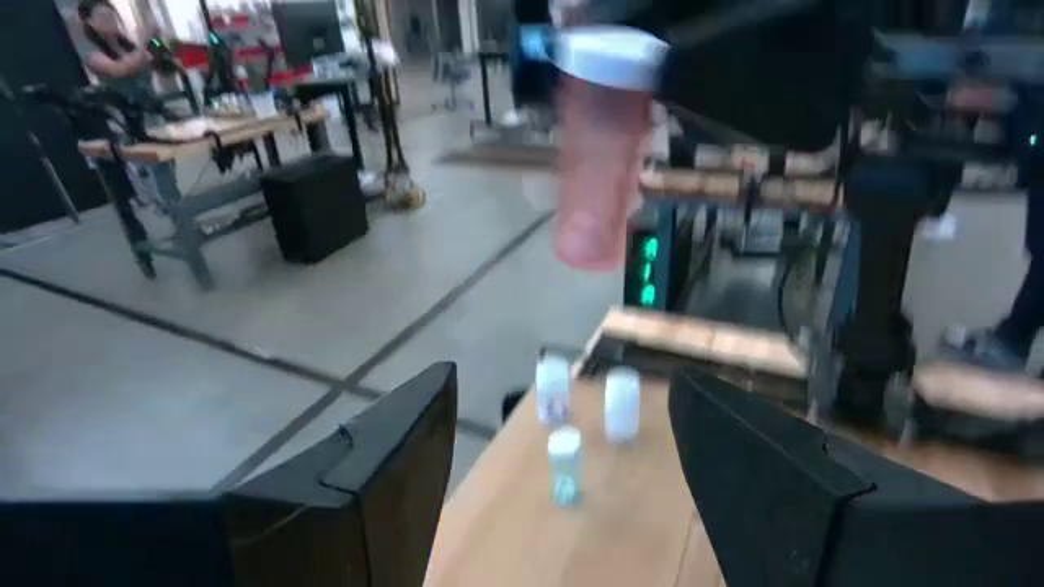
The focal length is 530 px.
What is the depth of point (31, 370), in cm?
239.9
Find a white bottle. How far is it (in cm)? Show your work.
Location: (622, 380)
Edge pixels: (622, 367), (622, 442)
Apparent size = 442 - 367 = 75 px
Physical size ≈ 7.4 cm
Distance = focal length × physical size / apparent size = 530 × 7.4 / 75 = 52.3 cm
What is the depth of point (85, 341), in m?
2.607
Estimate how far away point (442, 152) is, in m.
5.431
